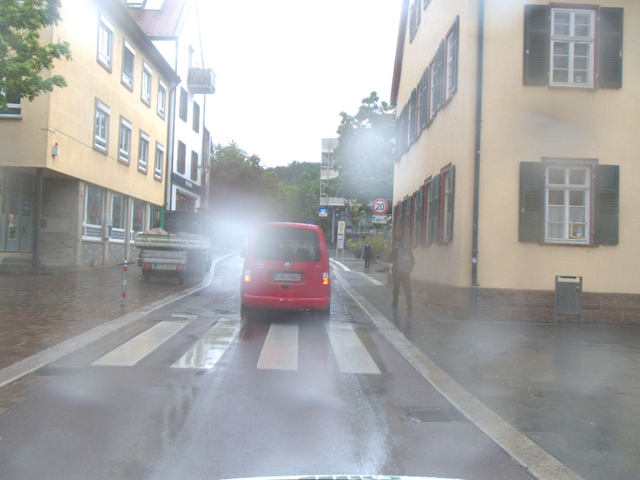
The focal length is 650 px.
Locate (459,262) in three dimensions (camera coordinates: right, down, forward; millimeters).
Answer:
(2863, 434, 13304)

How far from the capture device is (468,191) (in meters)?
13.1

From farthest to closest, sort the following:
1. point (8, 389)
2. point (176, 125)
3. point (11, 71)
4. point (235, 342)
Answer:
point (176, 125) > point (11, 71) > point (235, 342) > point (8, 389)

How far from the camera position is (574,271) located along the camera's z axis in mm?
13010

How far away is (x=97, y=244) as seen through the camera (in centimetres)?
2636

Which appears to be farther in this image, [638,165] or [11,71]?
[11,71]

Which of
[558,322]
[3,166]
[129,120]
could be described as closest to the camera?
[558,322]

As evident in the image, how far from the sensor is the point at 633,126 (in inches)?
517

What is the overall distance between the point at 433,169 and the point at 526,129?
3664mm

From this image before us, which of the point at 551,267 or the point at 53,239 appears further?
the point at 53,239

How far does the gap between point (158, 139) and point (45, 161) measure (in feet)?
46.6

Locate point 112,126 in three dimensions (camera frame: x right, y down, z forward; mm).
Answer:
(-8795, -4595, 27255)

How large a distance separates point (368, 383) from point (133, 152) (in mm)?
15080

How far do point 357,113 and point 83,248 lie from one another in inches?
532

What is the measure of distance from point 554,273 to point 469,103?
12.0 ft

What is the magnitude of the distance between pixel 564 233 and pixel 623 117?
258cm

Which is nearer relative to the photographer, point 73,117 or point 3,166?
point 3,166

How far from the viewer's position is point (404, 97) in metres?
23.0

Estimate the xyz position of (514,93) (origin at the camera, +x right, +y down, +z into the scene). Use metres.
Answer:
(3.95, -2.84, 13.15)

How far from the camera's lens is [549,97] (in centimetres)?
1291

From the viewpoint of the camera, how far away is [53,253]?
24108mm

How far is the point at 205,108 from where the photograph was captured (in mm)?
45546

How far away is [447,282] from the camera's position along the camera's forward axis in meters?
14.3
